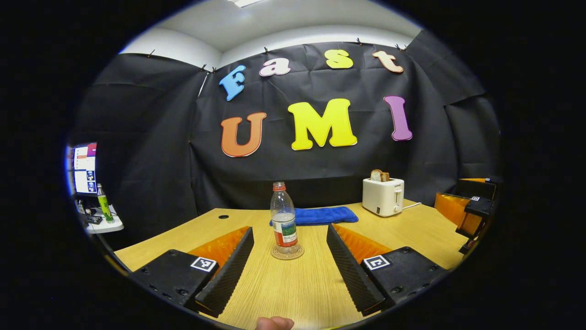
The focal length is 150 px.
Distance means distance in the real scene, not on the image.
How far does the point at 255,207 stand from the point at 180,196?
46.2 centimetres

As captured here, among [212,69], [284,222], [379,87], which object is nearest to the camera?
[284,222]

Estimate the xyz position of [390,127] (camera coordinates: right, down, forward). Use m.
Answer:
(0.532, -0.249, 0.636)

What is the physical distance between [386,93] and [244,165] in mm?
954

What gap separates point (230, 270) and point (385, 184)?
1.736 feet

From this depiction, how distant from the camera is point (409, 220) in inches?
14.17

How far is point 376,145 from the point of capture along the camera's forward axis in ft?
2.131

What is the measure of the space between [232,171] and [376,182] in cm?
70.1

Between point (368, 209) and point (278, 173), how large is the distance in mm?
461

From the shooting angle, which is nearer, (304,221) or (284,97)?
(304,221)

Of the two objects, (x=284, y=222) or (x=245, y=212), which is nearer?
(x=284, y=222)

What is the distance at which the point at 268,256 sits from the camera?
0.300 m

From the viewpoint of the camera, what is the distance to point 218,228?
0.465 m

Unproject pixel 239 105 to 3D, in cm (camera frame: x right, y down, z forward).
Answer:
(-32.2, -43.8, 77.9)

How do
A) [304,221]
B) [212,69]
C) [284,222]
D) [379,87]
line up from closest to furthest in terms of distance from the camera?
1. [284,222]
2. [304,221]
3. [379,87]
4. [212,69]

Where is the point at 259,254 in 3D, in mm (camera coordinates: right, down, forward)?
(-85, 251, 310)

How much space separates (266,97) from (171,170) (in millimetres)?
734

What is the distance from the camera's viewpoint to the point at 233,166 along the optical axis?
750mm

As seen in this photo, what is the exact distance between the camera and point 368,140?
655 mm

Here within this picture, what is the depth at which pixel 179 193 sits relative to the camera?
65.3cm

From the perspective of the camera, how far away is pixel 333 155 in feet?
2.226

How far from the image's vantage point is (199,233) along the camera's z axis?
1.324 feet

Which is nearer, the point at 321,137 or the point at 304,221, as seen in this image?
the point at 304,221
